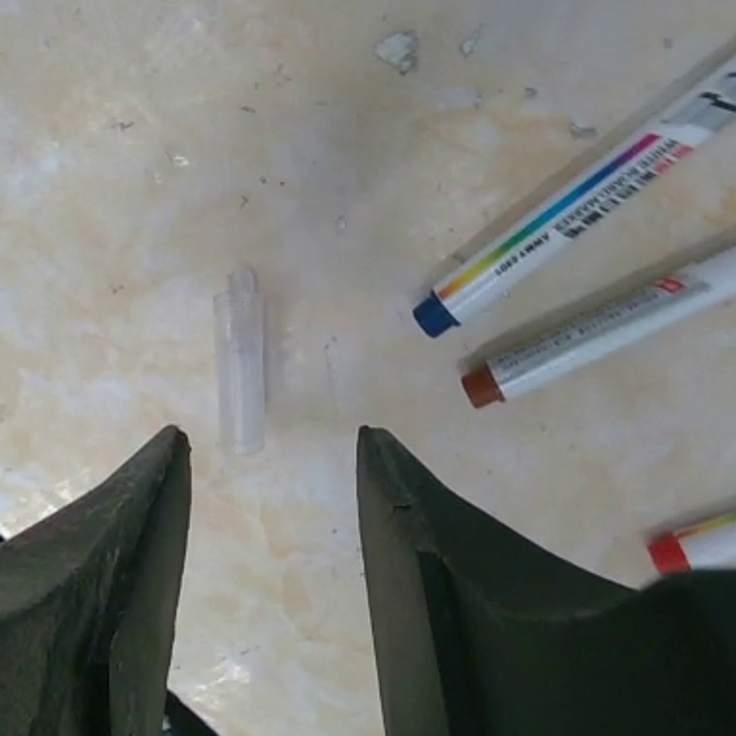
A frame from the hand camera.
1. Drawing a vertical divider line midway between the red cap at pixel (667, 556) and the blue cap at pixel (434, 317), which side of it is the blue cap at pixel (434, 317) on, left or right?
left
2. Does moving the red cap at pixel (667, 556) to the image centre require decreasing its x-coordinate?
yes
